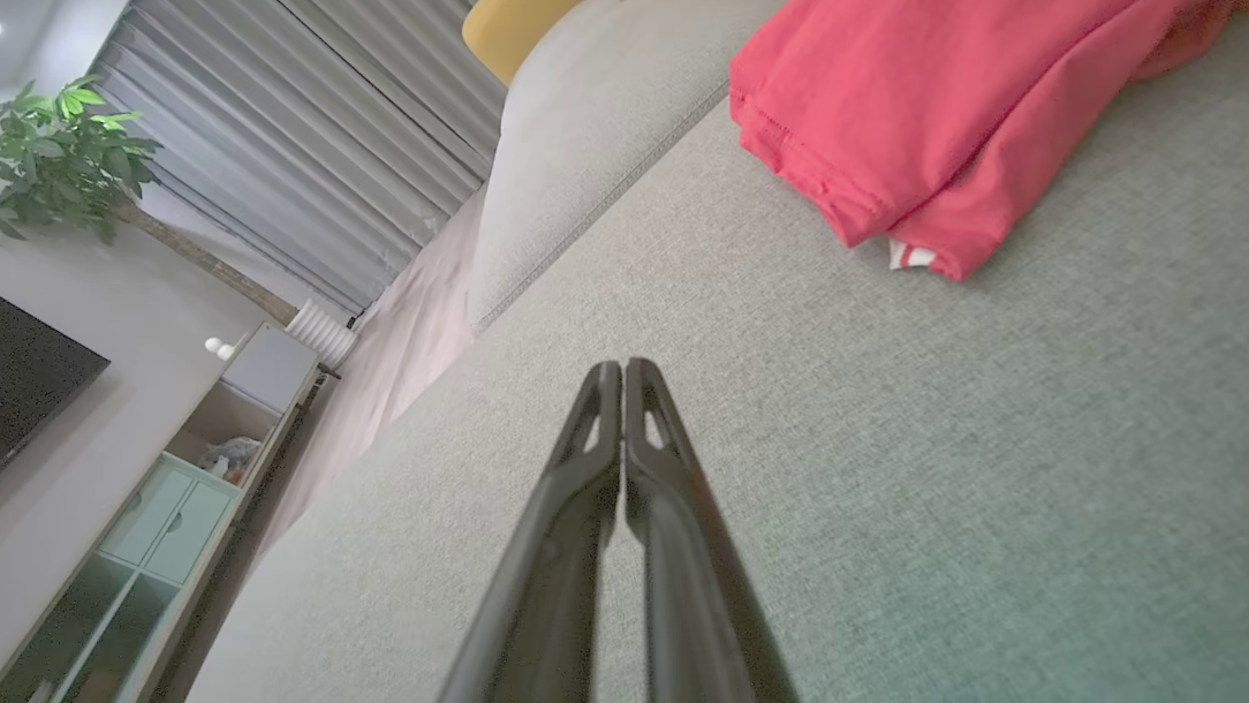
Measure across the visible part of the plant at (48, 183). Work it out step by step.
Physical size ≈ 77.9 cm
Endpoints: (9, 236), (106, 107)
Apparent size = √((106 - 9)² + (236 - 107)²) = 161 px
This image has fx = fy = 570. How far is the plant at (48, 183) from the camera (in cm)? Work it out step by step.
Distance from the camera = focal length × physical size / apparent size = 570 × 77.9 / 161 = 275.8 cm
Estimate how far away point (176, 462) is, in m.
2.109
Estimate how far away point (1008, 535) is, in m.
0.130
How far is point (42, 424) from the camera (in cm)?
206.9
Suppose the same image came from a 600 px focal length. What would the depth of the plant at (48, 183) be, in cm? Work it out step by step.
Distance from the camera = focal length × physical size / apparent size = 600 × 77.9 / 161 = 290.3 cm
